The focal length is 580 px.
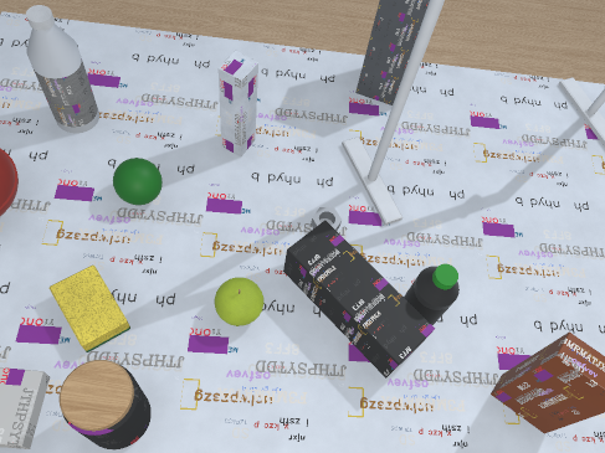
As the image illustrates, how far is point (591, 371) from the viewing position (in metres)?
0.60

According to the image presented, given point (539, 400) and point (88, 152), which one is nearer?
point (539, 400)

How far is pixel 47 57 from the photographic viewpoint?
78.0 centimetres

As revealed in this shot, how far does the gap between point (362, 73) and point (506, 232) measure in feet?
1.14

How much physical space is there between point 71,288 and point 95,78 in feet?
1.25

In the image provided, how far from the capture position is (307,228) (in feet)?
2.84

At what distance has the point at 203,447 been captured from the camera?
0.70 metres

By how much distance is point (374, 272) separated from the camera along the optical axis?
29.99 inches

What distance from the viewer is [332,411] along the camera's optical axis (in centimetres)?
73.9

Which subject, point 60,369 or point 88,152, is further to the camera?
point 88,152

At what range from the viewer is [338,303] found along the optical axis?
739mm

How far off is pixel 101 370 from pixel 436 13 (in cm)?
51.7

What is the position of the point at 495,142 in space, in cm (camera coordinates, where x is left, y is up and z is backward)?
(-33.0, 14.4, -98.5)

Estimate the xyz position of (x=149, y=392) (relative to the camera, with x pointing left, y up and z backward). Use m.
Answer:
(0.192, -0.210, -0.730)

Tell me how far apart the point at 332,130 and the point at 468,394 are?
46.5cm

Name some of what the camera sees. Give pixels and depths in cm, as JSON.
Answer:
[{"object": "bottle", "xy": [434, 292], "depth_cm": 72.6}, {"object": "nut", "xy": [328, 215], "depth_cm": 86.9}, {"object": "box", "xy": [6, 407], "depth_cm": 67.9}]

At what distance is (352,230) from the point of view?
34.37 inches

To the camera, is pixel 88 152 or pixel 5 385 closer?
pixel 5 385
